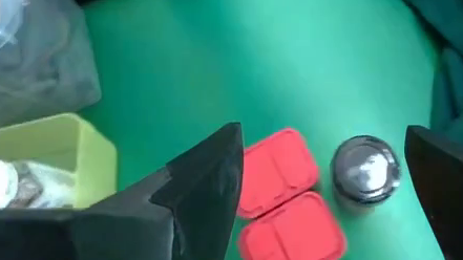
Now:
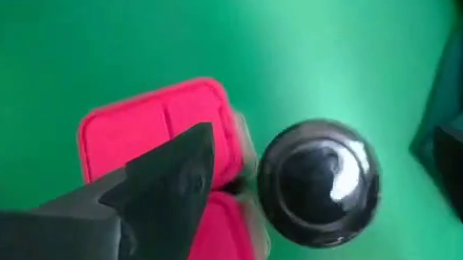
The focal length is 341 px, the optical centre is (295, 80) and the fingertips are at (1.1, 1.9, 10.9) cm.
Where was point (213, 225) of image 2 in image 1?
[311, 211]
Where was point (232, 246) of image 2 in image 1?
[324, 221]
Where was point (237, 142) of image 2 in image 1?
[313, 161]
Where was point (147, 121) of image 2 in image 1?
[260, 161]
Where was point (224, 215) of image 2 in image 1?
[315, 204]
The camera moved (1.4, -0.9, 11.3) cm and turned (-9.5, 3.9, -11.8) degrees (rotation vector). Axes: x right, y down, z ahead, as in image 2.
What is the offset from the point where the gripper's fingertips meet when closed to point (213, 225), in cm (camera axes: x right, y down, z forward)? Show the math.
Same point in image 1: (311, 211)
Lens distortion: small
Without the rotation = (311, 211) rotated by (9.5, -3.9, 11.8) degrees = (267, 148)
Parallax in y = 148 − 225 = -77 px
Pixels from centre = 148 − 80 = 68 px
Depth = (focal length × move down − pixels from centre × move ahead) ÷ parallax = (341 × (-0.9) − 68 × 11.3) ÷ (-77) = (-306.9 − 768.4) ÷ (-77) = -1075.3 ÷ (-77) = 14.0 cm
Right of the camera = (x − centre x) × depth ÷ focal length = (213 − 295) × 14.0 ÷ 341 = -3.4 cm
Down from the camera = (y − centre y) × depth ÷ focal length = (225 − 80) × 14.0 ÷ 341 = 6.0 cm
Offset = (right, down, depth) − fingertips = (-3.4, 6.0, 14.0) − (1.1, 1.9, 10.9) = (-4.5, 4.1, 3.1) cm
Between the fingers? no
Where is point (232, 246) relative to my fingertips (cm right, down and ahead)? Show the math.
Same point in image 1: (324, 221)
Lens distortion: small
Without the rotation = (324, 221) rotated by (9.5, -3.9, 11.8) degrees = (278, 159)
Parallax in y = 159 − 246 = -87 px
Pixels from centre = 159 − 80 = 79 px
Depth = (focal length × move down − pixels from centre × move ahead) ÷ parallax = (341 × (-0.9) − 79 × 11.3) ÷ (-87) = (-306.9 − 892.7) ÷ (-87) = -1199.6 ÷ (-87) = 13.8 cm
Right of the camera = (x − centre x) × depth ÷ focal length = (232 − 295) × 13.8 ÷ 341 = -2.5 cm
Down from the camera = (y − centre y) × depth ÷ focal length = (246 − 80) × 13.8 ÷ 341 = 6.7 cm
Offset = (right, down, depth) − fingertips = (-2.5, 6.7, 13.8) − (1.1, 1.9, 10.9) = (-3.6, 4.8, 2.9) cm
Between the fingers? no
